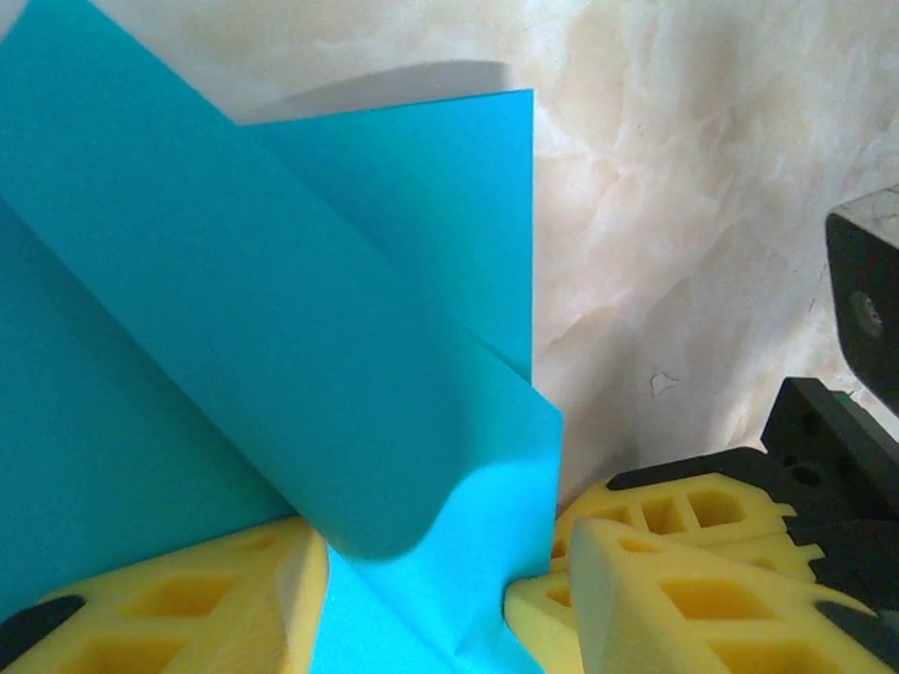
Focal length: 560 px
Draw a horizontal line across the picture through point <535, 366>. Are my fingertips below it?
yes
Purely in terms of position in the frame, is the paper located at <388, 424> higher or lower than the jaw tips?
higher
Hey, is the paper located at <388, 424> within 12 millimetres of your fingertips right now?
no
